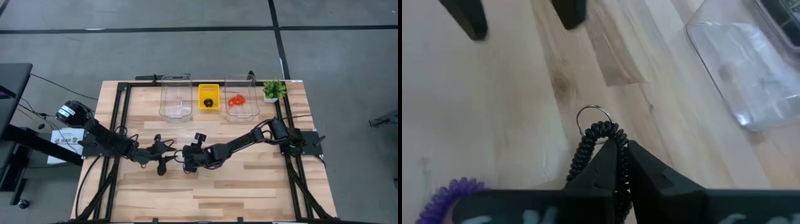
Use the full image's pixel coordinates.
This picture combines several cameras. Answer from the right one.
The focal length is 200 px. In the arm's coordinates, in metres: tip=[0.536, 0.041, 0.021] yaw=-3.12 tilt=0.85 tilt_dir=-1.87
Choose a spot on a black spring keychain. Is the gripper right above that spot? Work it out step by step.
Black spring keychain: pixel (592, 140)
Going straight down, the gripper lands at: (601, 160)
Offset right in the picture ≈ -0.014 m
Offset up in the picture ≈ 0.004 m
Picture right, in the arm's axes = (cos(yaw), sin(yaw)) = (cos(-3.12), sin(-3.12)) = (-1.000, -0.022)
Picture up, in the arm's axes = (-sin(yaw), cos(yaw)) = (0.022, -1.000)
Move = offset right * picture right + offset up * picture up = -0.014 * (-1.000, -0.022) + 0.004 * (0.022, -1.000) = (0.014, -0.004) m
Goal = tip + move = (0.536, 0.041) + (0.014, -0.004) = (0.550, 0.037) m
Distance to move = sqrt(0.014^2 + (-0.004)^2) = 0.015 m
Lined up (within 0.02 m)? 0.015 < 0.02, so yes
